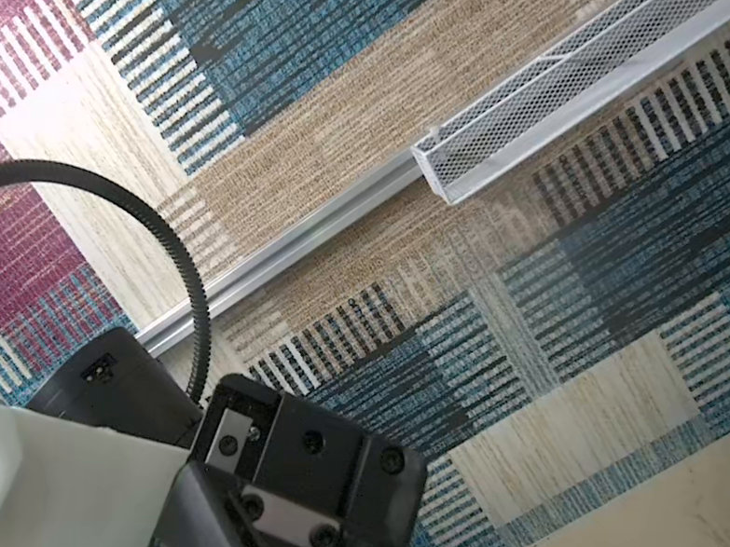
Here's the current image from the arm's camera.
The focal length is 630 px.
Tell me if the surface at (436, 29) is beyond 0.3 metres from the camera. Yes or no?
yes

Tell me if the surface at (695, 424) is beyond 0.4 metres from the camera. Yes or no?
yes

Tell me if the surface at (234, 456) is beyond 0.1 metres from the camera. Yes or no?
yes

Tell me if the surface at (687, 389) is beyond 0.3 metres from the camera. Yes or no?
yes

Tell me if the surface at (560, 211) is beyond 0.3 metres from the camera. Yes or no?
yes

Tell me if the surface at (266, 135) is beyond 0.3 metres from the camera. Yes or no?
yes

